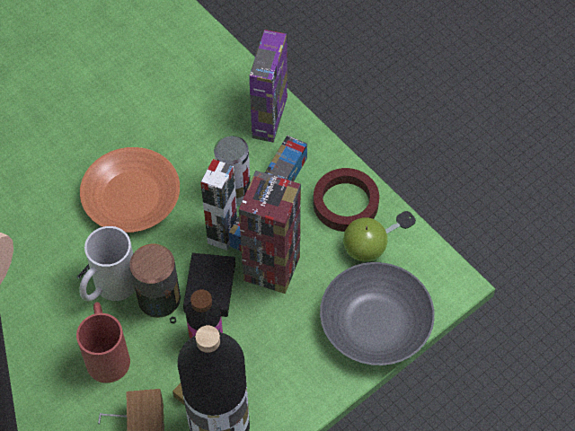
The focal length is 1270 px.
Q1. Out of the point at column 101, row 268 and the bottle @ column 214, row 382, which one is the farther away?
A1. point at column 101, row 268

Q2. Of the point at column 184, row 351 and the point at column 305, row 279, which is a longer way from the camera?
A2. point at column 305, row 279

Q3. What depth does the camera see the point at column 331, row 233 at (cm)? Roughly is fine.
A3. 203

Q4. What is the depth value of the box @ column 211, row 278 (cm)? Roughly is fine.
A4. 196

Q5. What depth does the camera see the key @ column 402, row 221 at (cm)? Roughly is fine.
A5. 203

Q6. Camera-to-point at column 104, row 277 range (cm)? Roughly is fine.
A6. 190

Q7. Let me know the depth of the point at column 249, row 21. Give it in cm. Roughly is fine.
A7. 341

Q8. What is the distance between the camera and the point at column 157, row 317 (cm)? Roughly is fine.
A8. 195

